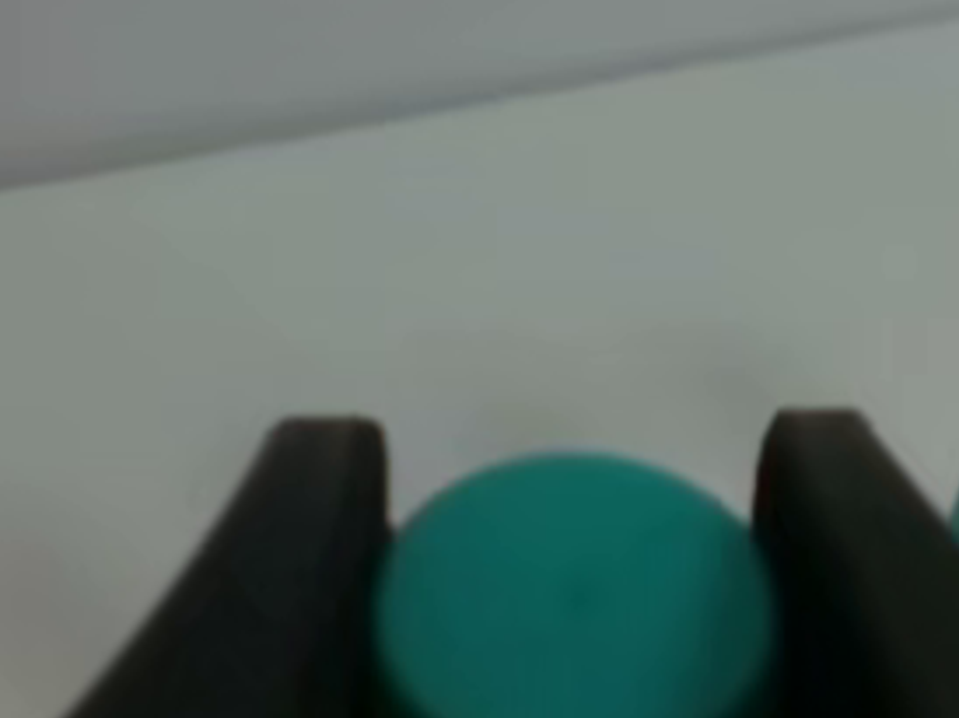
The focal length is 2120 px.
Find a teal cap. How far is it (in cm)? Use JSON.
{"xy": [572, 614], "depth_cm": 10.3}
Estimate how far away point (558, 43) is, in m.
0.43
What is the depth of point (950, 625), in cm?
9.0
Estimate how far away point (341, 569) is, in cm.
9.9
